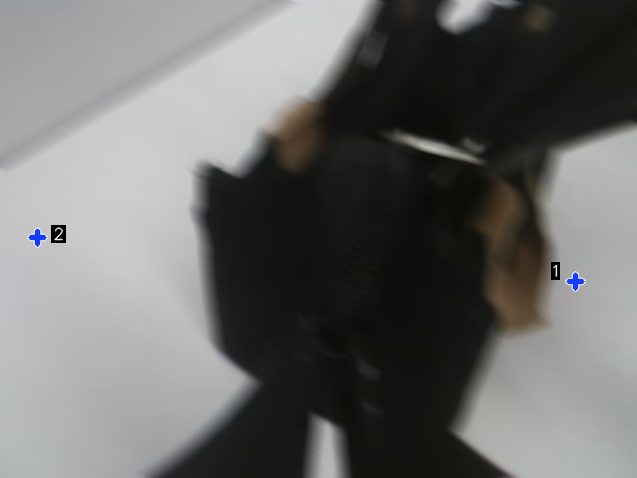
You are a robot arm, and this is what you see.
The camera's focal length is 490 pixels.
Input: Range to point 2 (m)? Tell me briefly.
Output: Estimated at 0.407 meters.
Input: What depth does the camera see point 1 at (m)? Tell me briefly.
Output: Estimated at 0.347 meters.
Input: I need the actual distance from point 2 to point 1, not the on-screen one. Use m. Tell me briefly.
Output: 0.419 meters or so.
